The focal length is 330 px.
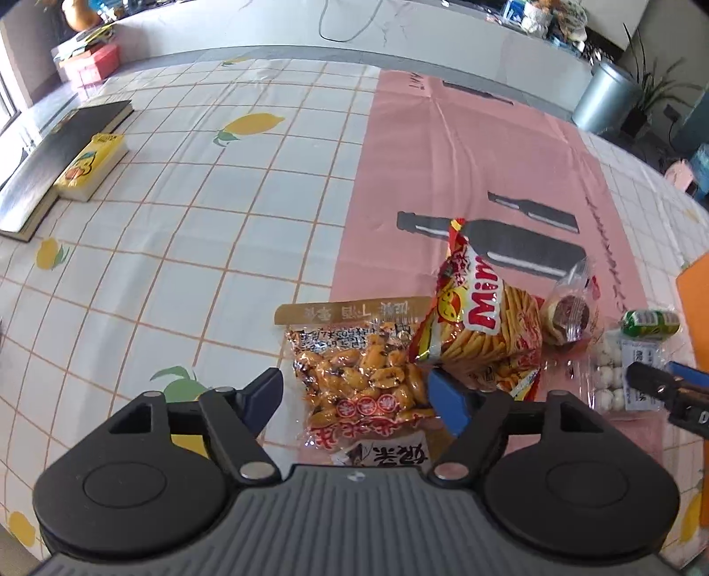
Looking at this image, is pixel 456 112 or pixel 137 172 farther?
pixel 456 112

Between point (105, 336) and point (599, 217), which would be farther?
point (599, 217)

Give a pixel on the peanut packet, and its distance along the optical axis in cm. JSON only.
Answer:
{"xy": [368, 377], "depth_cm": 15.3}

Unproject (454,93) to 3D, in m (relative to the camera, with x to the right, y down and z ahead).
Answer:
(0.121, -0.248, 0.336)

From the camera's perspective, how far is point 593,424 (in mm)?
66

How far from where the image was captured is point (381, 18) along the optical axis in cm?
106.1

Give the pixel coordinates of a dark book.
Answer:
(67, 155)

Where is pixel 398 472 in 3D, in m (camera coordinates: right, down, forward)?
(0.009, 0.036, 0.060)

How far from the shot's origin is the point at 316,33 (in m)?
1.145

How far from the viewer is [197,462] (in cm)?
5.7

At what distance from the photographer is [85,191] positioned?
0.211 m

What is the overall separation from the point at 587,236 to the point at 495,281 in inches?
7.47

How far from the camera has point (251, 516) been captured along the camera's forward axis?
46mm

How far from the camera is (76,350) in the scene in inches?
6.33

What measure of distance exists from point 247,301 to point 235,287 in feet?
0.043

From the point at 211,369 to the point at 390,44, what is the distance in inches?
61.90

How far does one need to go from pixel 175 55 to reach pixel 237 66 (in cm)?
147.4

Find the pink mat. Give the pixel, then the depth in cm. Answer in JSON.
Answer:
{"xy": [421, 177], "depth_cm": 25.5}

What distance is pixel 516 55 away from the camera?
1099 mm

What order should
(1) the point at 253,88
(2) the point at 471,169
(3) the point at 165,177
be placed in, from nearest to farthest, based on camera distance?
(3) the point at 165,177
(2) the point at 471,169
(1) the point at 253,88
